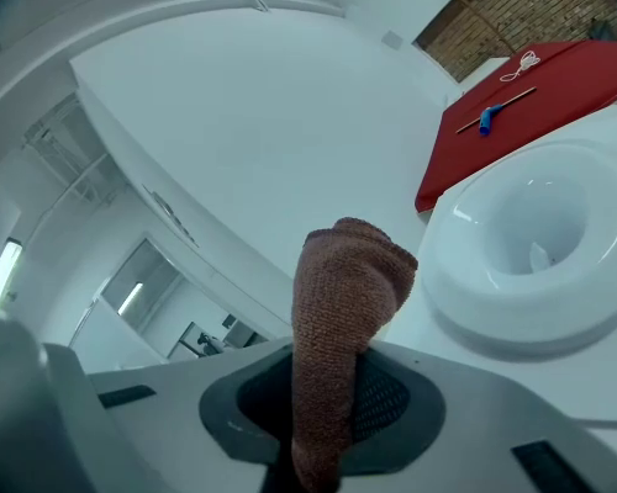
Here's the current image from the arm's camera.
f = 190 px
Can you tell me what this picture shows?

A gripper holds up a brown cloth in a white-walled room, next to a shiny white toilet-like bowl and a red surface with a blue-and-wood item and a white cord on it.

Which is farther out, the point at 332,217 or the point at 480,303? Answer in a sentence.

The point at 332,217 sits farther back.

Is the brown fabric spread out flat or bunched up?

It is bunched up into a narrow bundle.

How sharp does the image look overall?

Slightly soft and hazy

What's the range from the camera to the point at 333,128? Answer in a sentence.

The point at 333,128 sits about 0.465 m away.

